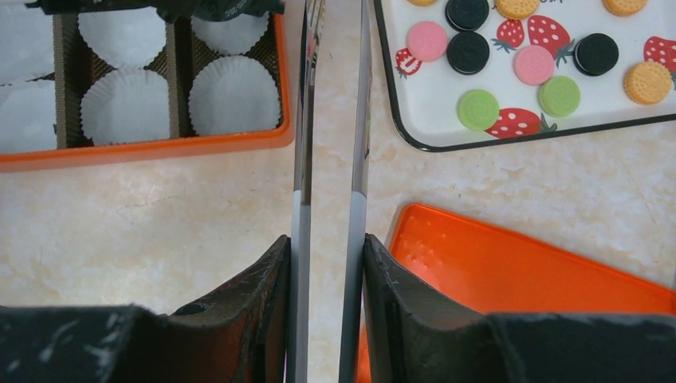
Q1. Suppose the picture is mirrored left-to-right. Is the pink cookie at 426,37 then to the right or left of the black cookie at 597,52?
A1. right

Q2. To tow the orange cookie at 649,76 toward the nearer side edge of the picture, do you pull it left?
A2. no

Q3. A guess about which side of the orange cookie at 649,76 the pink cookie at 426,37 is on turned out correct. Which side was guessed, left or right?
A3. left

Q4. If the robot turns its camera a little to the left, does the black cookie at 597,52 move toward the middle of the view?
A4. no

